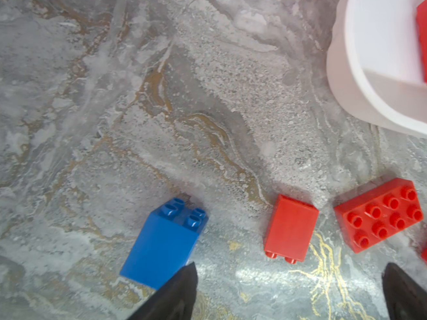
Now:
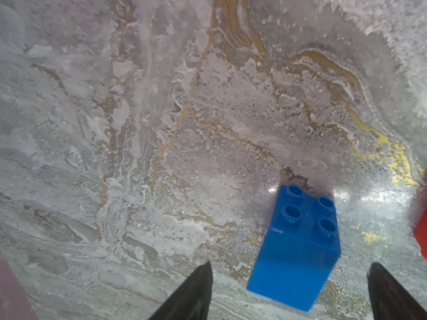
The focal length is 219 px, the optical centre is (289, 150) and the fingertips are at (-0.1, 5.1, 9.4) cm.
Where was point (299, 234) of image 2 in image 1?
[172, 221]
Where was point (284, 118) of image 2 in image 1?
[178, 151]
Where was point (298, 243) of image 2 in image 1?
[170, 227]
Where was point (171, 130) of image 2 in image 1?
[87, 150]
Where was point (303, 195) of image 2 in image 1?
[184, 204]
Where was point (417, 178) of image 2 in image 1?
[262, 199]
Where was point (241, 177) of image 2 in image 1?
[138, 192]
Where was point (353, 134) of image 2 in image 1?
[223, 166]
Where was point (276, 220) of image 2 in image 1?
[157, 212]
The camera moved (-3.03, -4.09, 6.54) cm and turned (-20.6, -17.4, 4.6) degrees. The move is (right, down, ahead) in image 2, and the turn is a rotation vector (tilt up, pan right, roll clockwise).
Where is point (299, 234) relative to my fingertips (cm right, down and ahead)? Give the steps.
Match in image 1: (172, 221)
Lens distortion: small
With the camera's turn undone = (172, 221) rotated by (20.6, 17.4, -4.6) degrees = (254, 142)
Shift in y = 142 - 234 = -92 px
Pixels from centre = 142 - 150 = -8 px
Depth = (focal length × move down - pixels from centre × move ahead) / shift = (219 × (-4.09) - (-8) × 6.54) / (-92) = (-895.71 - (-52.32)) / (-92) = -843.39 / (-92) = 9.2 cm
Right of the camera ≈ 0.4 cm
Down from the camera ≈ 3.3 cm
From the fingertips = (right, down, depth) - fingertips = (0.4, 3.3, 9.2) - (-0.1, 5.1, 9.4) = (0.5, -1.8, -0.2) cm
Would the fingertips close on that exact spot? maybe
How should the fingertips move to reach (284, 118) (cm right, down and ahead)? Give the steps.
Match in image 1: (178, 151)
Lens distortion: small
With the camera's turn undone = (178, 151) rotated by (20.6, 17.4, -4.6) degrees = (246, 79)
Shift in y = 79 - 118 = -39 px
Pixels from centre = 79 - 150 = -71 px
Depth = (focal length × move down - pixels from centre × move ahead) / shift = (219 × (-4.09) - (-71) × 6.54) / (-39) = (-895.71 - (-464.34)) / (-39) = -431.37 / (-39) = 11.1 cm
Right of the camera = (x - centre x) × depth / focal length = (284 - 289) × 11.1 / 219 = -0.3 cm
Down from the camera = (y - centre y) × depth / focal length = (118 - 150) × 11.1 / 219 = -1.6 cm
From the fingertips = (right, down, depth) - fingertips = (-0.3, -1.6, 11.1) - (-0.1, 5.1, 9.4) = (-0.2, -6.7, 1.7) cm
Would the fingertips close on that exact spot? no
